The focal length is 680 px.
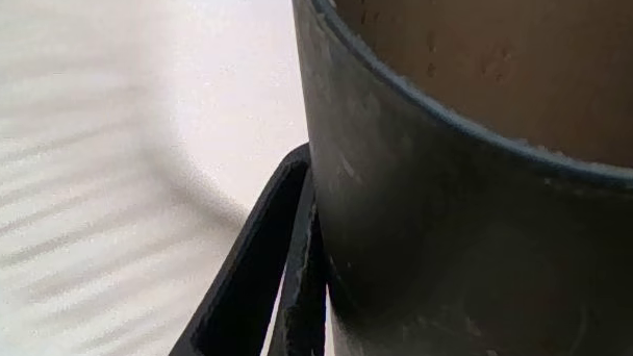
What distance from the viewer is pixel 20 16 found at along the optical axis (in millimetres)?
530

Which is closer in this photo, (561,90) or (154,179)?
(561,90)

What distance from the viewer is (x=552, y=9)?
155mm

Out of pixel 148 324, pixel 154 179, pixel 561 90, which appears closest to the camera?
pixel 561 90

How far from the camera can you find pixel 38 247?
0.37 m

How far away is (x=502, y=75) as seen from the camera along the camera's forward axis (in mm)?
166

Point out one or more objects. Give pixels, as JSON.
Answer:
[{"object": "cup", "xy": [561, 148]}]

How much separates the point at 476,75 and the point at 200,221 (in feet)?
0.84

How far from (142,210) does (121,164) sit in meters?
0.04

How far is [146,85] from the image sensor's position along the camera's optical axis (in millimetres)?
483

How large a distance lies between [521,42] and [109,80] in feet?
1.22

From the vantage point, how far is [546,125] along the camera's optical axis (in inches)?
6.71

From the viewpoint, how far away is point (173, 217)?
39.6 cm

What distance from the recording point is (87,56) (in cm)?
50.1

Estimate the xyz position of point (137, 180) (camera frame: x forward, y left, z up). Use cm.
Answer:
(41.4, 9.9, -0.1)

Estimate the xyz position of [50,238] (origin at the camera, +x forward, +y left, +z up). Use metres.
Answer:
(0.377, 0.133, -0.031)

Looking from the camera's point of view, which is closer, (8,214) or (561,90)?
(561,90)
